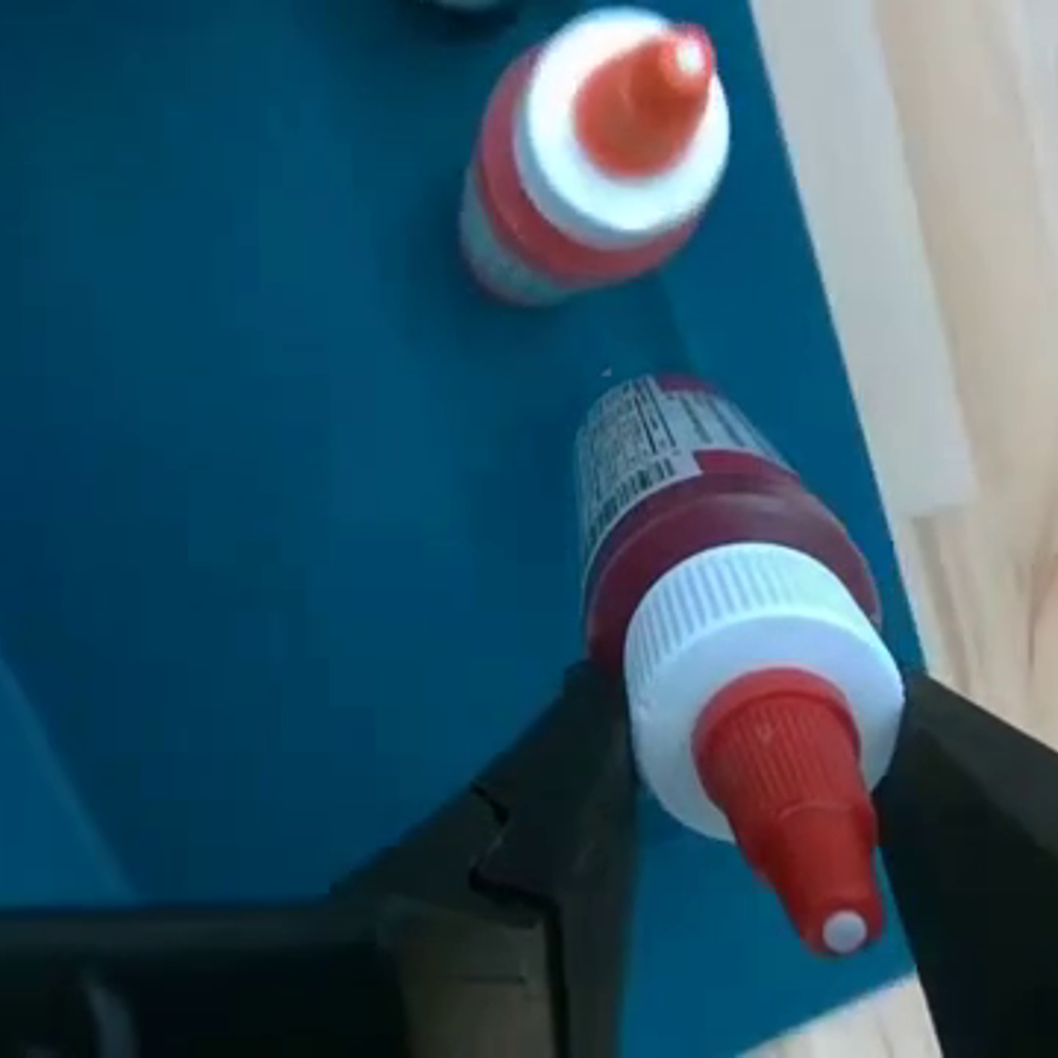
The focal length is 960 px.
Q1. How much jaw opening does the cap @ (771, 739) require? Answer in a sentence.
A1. A grasp on the cap @ (771, 739) requires a jaw opening of about 12 mm.

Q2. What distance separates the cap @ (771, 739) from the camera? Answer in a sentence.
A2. The distance between the lens and the cap @ (771, 739) is 84 mm.

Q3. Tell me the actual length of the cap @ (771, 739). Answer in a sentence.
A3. Taking its longest dimension, the cap @ (771, 739) measures about 25 mm.

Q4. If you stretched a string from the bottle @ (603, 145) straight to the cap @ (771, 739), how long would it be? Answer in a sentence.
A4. Measured point to point, the bottle @ (603, 145) and the cap @ (771, 739) are 77 mm apart.

